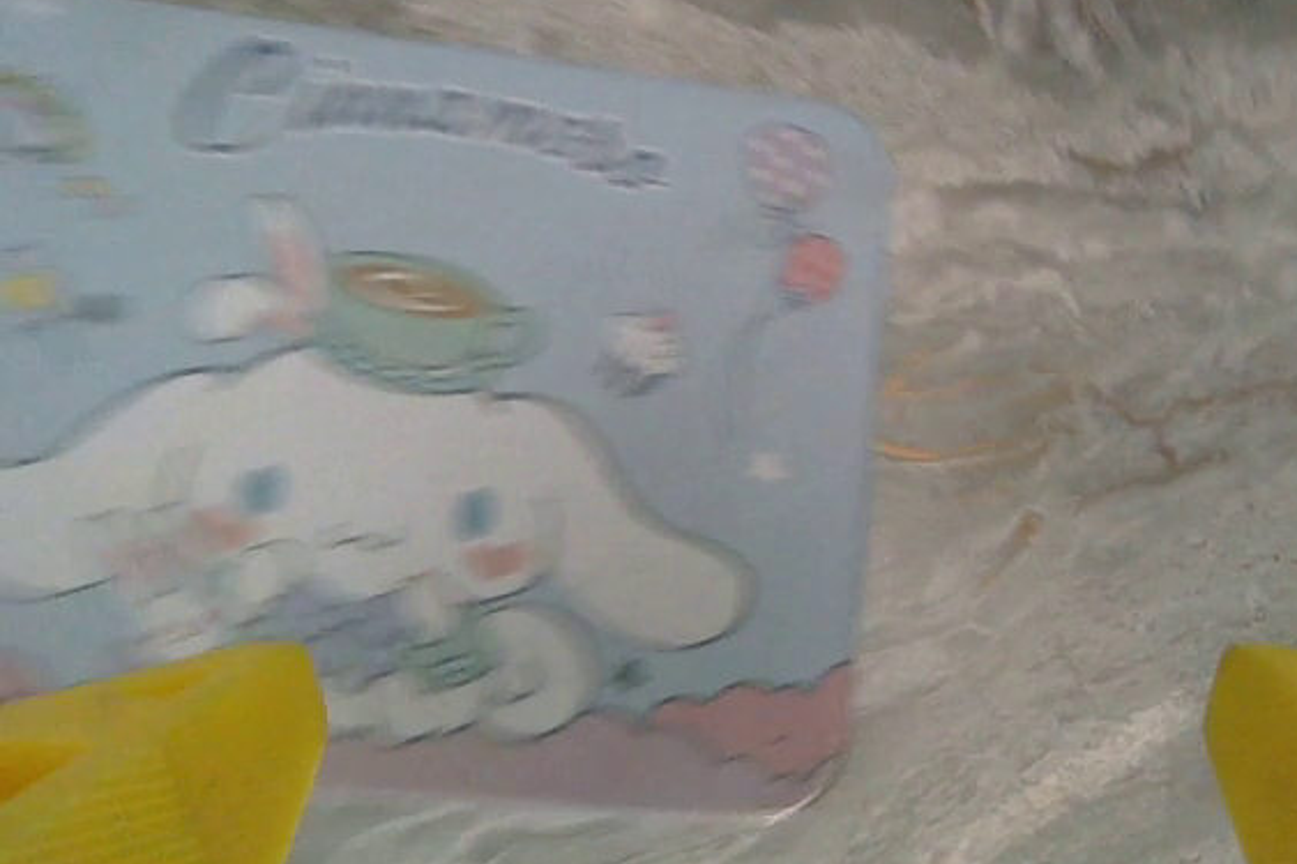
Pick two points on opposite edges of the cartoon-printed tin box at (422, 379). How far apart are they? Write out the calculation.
Actual size ≈ 12.6 cm
Opposite edges: (387, 786), (452, 50)
Size in the image = √((452 − 387)² + (786 − 50)²) = 739 px
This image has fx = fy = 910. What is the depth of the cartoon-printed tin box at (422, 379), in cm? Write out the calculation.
Distance from the camera = focal length × actual size ÷ size in the image = 910 × 12.6 ÷ 739 = 15.5 cm
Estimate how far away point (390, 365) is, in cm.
15.3
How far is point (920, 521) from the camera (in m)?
0.237
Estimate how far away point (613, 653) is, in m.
0.150
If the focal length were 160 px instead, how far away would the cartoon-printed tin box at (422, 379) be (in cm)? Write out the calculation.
Distance from the camera = focal length × actual size ÷ size in the image = 160 × 12.6 ÷ 739 = 2.7 cm
